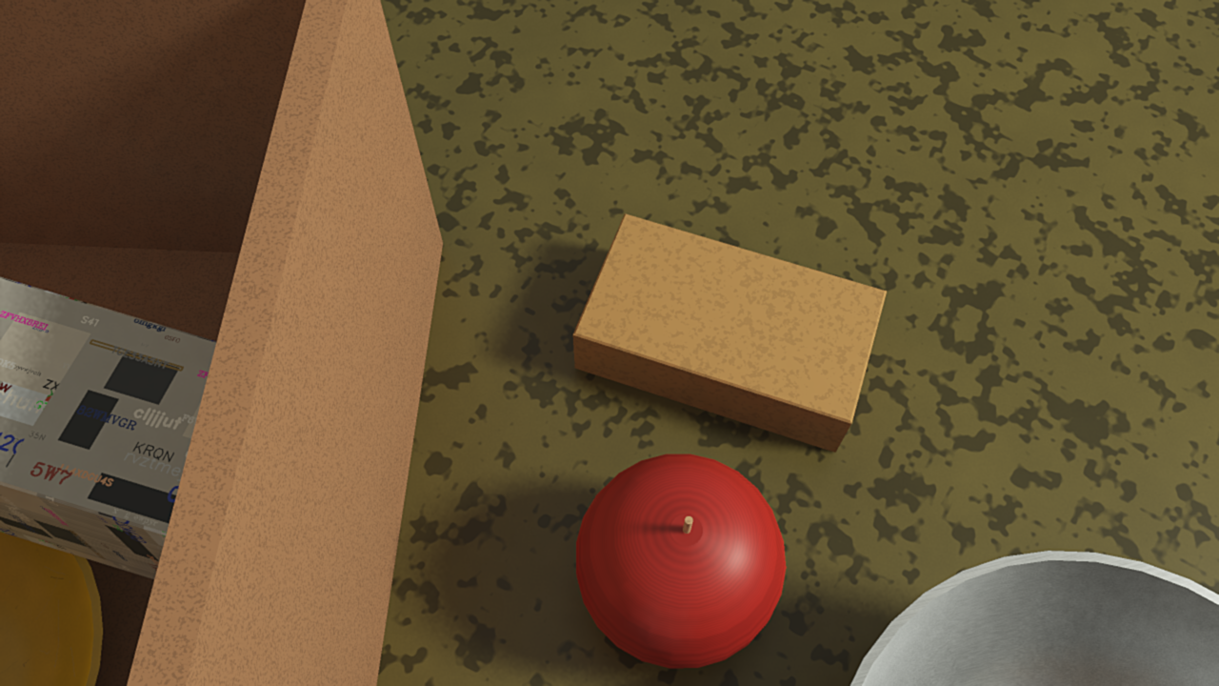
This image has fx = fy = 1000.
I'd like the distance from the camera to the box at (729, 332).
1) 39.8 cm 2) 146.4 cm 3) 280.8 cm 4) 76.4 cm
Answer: 1
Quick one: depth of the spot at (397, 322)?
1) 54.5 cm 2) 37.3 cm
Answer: 2
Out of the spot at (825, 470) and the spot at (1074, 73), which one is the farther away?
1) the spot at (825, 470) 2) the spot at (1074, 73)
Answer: 2
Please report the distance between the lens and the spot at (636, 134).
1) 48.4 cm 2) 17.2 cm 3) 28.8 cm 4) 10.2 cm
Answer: 1
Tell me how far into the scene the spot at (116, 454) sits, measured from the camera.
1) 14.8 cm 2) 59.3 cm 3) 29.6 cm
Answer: 3
